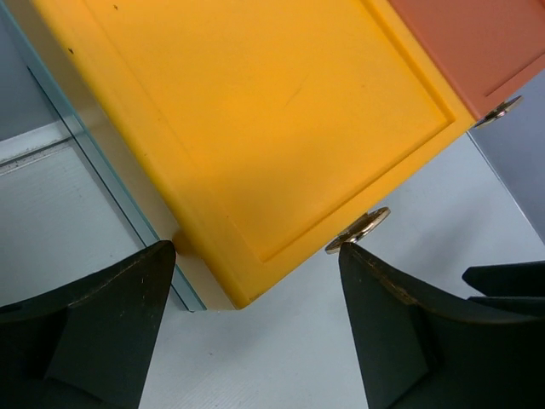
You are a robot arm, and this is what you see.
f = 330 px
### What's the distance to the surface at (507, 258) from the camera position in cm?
49.3 cm

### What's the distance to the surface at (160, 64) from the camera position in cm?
12.9 cm

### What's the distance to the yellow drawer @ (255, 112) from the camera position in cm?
13.8 cm

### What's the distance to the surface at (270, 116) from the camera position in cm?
14.0 cm

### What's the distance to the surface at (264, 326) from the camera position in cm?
34.3 cm

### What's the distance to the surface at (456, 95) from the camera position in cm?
17.9 cm

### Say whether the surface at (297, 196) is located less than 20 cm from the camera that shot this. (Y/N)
Y

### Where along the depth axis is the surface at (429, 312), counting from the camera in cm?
7.0 cm

